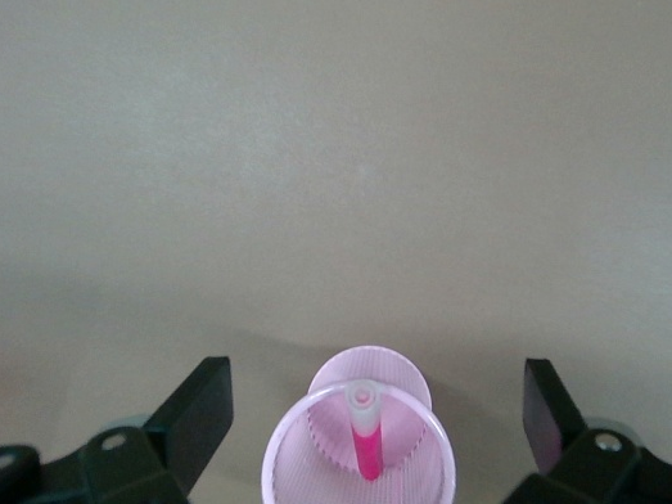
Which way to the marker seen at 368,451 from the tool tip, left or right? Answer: It's left for the marker seen at 368,451.
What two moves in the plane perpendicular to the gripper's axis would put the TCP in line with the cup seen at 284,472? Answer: It's 5.3 centimeters to the left and 8.3 centimeters down in the gripper's frame.
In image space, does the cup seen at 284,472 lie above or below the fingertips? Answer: In the photo, the cup seen at 284,472 is below the fingertips.
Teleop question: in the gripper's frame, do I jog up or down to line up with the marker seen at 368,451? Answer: It's down in the gripper's frame.
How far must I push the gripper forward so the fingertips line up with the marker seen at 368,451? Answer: 8.7 centimeters from the fingertips.
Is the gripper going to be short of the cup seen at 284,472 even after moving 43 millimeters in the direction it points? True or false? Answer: True.
